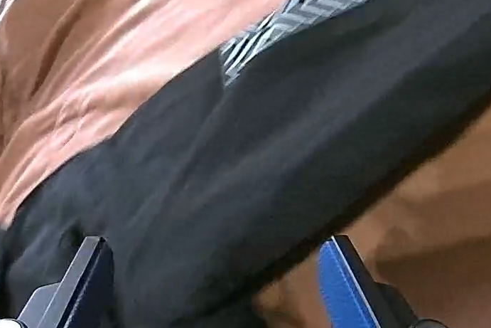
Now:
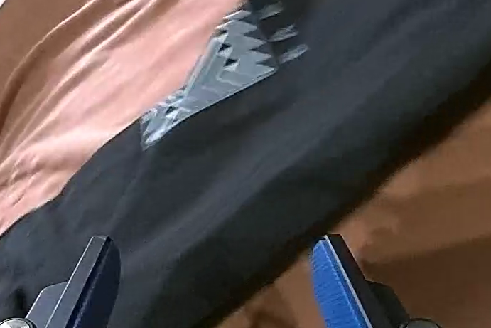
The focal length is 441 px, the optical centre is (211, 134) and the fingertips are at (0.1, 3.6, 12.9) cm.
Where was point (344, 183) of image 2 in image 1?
[447, 108]
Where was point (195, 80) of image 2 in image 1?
[292, 1]
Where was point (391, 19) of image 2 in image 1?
out of view
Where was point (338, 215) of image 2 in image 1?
[432, 149]
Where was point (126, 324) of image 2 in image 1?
[195, 266]
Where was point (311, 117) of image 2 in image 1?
[411, 42]
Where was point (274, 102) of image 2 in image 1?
[375, 24]
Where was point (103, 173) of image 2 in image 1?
[172, 105]
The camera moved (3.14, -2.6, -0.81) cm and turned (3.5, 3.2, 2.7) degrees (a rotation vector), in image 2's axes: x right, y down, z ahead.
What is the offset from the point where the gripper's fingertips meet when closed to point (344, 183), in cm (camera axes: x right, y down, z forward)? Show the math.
Match in image 1: (447, 108)
Lens distortion: too large to triangulate
Depth ~ 14.5 cm
Right of the camera ~ 4.5 cm
Down from the camera ~ 1.7 cm
From the fingertips = (right, down, depth) - fingertips = (4.5, 1.7, 14.5) - (0.1, 3.6, 12.9) = (4.4, -1.9, 1.6) cm
Between the fingers? no
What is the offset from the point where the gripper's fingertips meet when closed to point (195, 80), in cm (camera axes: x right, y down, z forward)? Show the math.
Match in image 1: (292, 1)
Lens distortion: small
With the camera's turn undone = (292, 1) rotated by (-3.5, -3.2, -2.7) degrees = (260, 28)
Parallax in x = 260 - 195 = 65 px
Pixels from centre = 260 - 211 = 49 px
Depth = (focal length * move right - pixels from centre * move ahead) / parallax = (441 * 3.14 - 49 * (-0.81)) / 65 = (1384.74 - (-39.69)) / 65 = 1424.43 / 65 = 21.9 cm
Right of the camera = (x - centre x) * depth / focal length = (195 - 211) * 21.9 / 441 = -0.8 cm
Down from the camera = (y - centre y) * depth / focal length = (80 - 134) * 21.9 / 441 = -2.7 cm
From the fingertips = (right, down, depth) - fingertips = (-0.8, -2.7, 21.9) - (0.1, 3.6, 12.9) = (-0.9, -6.3, 9.0) cm
Between the fingers? no
